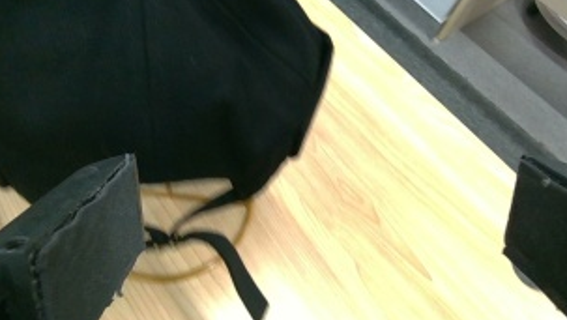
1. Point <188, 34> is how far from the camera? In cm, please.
16.6
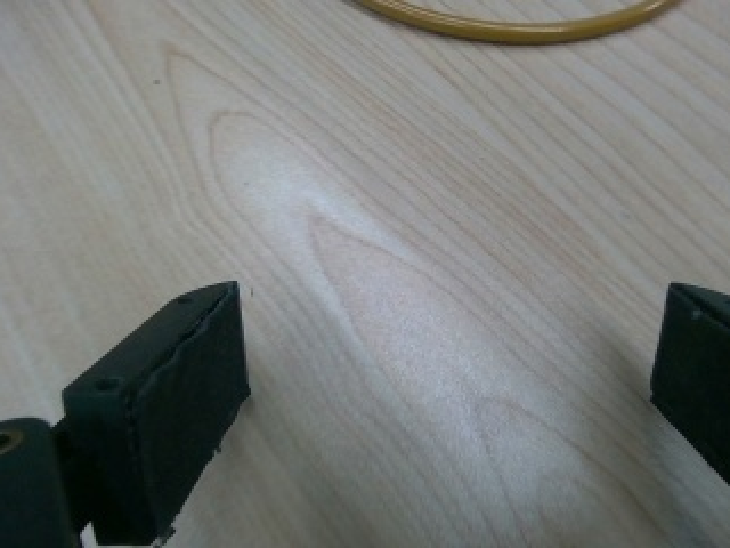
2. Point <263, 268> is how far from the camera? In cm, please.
11.8
